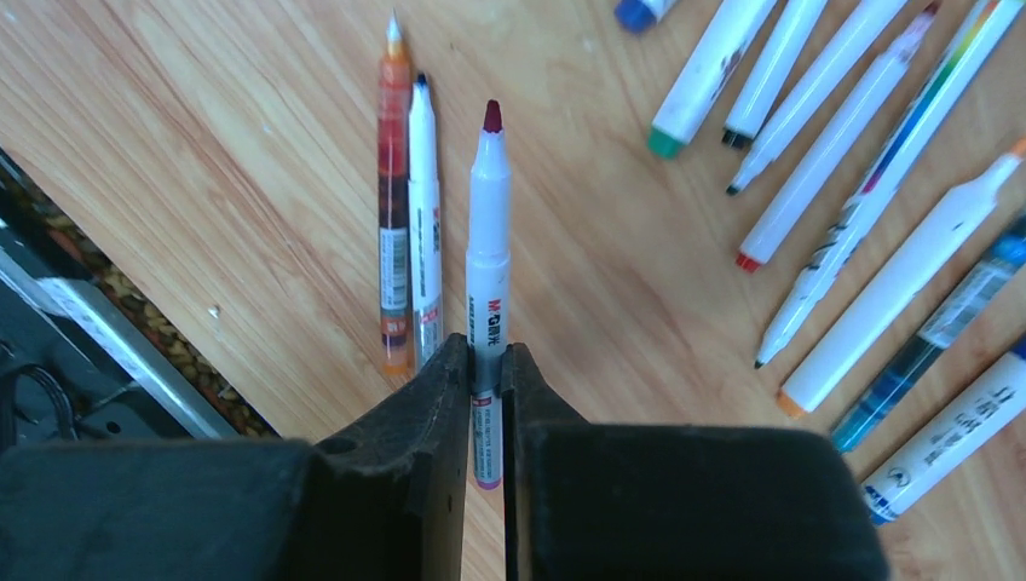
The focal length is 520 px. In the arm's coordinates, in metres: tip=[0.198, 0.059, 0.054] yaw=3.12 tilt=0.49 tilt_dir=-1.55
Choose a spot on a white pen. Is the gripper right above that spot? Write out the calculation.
White pen: at (888, 69)
Spot straight below the gripper: (495, 292)
Gap right in the image ≈ 0.113 m
Gap up in the image ≈ 0.073 m
Image right, in the arm's axes = (cos(yaw), sin(yaw)) = (cos(3.12), sin(3.12)) = (-1.000, 0.022)
Image up, in the arm's axes = (-sin(yaw), cos(yaw)) = (-0.022, -1.000)
Move = gap right × image right + gap up × image up = 0.113 × (-1.000, 0.022) + 0.073 × (-0.022, -1.000) = (-0.115, -0.071) m
Target = tip + move = (0.198, 0.059) + (-0.115, -0.071) = (0.083, -0.012) m
Length of the move = √((-0.115)² + (-0.071)²) = 0.135 m
Lined up (within 0.02 m)? 0.135 ≥ 0.02, so no
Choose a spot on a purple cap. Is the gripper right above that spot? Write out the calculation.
Purple cap: at (632, 23)
Spot straight below the gripper: (495, 292)
Gap right in the image ≈ 0.041 m
Gap up in the image ≈ 0.086 m
Image right, in the arm's axes = (cos(yaw), sin(yaw)) = (cos(3.12), sin(3.12)) = (-1.000, 0.022)
Image up, in the arm's axes = (-sin(yaw), cos(yaw)) = (-0.022, -1.000)
Move = gap right × image right + gap up × image up = 0.041 × (-1.000, 0.022) + 0.086 × (-0.022, -1.000) = (-0.043, -0.085) m
Target = tip + move = (0.198, 0.059) + (-0.043, -0.085) = (0.155, -0.026) m
Length of the move = √((-0.043)² + (-0.085)²) = 0.095 m
Lined up (within 0.02 m)? 0.095 ≥ 0.02, so no
